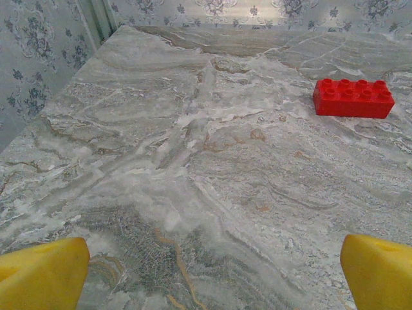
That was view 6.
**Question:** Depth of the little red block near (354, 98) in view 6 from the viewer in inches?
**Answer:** 9.1 in

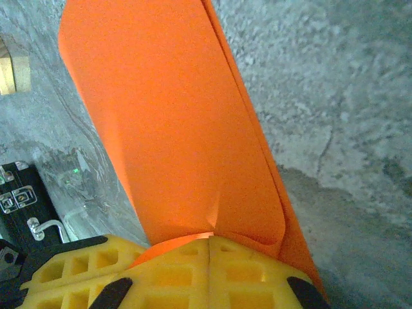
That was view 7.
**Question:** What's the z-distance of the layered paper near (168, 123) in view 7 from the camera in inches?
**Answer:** 3.5 in

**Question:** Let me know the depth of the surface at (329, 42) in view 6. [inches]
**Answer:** 13.4 in

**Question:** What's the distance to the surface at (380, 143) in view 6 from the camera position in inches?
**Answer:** 8.7 in

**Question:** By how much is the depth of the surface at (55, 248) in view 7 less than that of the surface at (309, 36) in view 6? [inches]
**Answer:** 8.8 in

